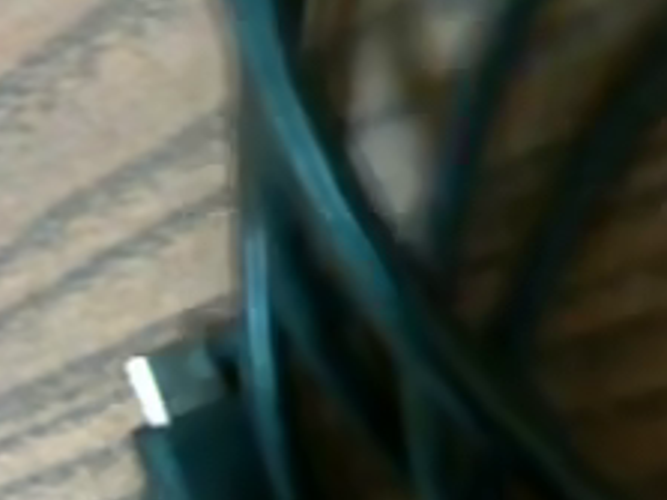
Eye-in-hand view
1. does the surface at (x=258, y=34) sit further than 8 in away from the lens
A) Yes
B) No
B)
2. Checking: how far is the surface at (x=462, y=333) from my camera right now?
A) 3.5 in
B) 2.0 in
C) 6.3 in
A)
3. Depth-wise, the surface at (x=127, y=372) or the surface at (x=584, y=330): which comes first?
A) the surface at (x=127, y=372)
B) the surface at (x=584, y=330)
B)
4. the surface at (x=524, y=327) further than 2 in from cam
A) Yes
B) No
A)
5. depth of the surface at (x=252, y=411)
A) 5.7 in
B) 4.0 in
B)
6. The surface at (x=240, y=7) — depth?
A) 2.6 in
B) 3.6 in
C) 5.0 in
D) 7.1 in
B)
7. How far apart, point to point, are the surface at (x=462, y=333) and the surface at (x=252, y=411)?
0.9 in
